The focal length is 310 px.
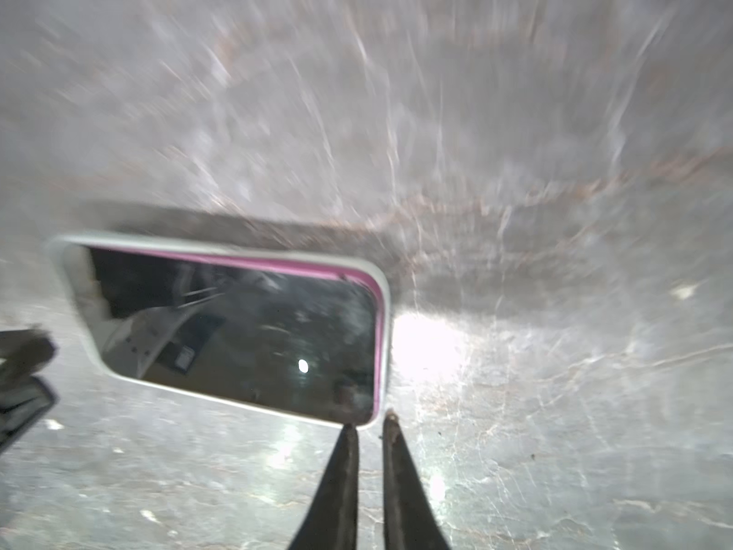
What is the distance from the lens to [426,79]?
9.9 cm

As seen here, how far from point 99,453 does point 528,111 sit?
297 mm

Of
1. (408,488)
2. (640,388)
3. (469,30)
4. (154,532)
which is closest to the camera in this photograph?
(408,488)

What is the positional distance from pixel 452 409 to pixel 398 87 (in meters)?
0.122

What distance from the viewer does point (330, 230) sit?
0.124m

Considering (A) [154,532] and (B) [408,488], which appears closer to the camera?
(B) [408,488]

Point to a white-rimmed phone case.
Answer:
[55, 248]

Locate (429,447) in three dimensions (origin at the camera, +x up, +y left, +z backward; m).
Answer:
(-0.075, -0.029, -0.147)

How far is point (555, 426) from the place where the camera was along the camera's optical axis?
0.130m

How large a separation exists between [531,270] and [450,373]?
5.1 centimetres

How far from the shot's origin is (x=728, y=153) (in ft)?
0.292

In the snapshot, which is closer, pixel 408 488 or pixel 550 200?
pixel 408 488

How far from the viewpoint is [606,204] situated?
10.0 centimetres

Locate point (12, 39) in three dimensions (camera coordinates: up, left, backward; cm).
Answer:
(9.2, 14.7, -12.7)

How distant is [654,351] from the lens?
4.40 inches

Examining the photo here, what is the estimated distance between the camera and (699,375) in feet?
0.364

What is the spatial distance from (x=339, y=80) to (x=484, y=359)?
0.113 metres

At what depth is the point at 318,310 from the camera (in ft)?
0.386
